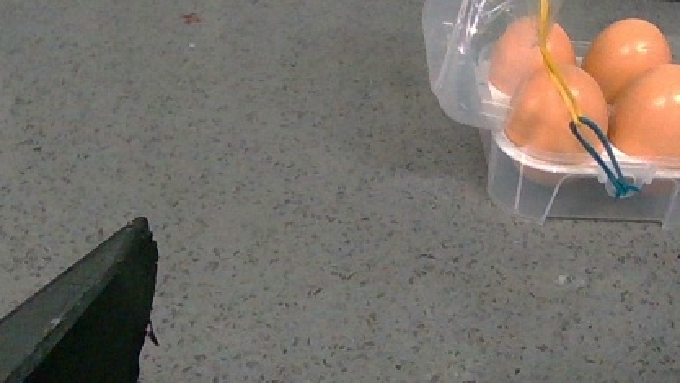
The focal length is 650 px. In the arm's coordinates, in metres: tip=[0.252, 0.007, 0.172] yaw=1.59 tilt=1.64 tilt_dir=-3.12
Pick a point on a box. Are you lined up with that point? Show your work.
Box: at (561, 186)
Going straight down, the gripper lands: below the image
Offset right in the image ~ 0.074 m
Offset up in the image ~ 0.137 m
Image right, in the arm's axes = (cos(yaw), sin(yaw)) = (cos(1.59), sin(1.59)) = (-0.019, 1.000)
Image up, in the arm's axes = (-sin(yaw), cos(yaw)) = (-1.000, -0.019)
Move = offset right * image right + offset up * image up = 0.074 * (-0.019, 1.000) + 0.137 * (-1.000, -0.019) = (-0.138, 0.071) m
Target = tip + move = (0.252, 0.007) + (-0.138, 0.071) = (0.114, 0.078) m
Length of the move = sqrt((-0.138)**2 + 0.071**2) = 0.155 m
Lined up (within 0.02 m)? 0.155 >= 0.02, so no
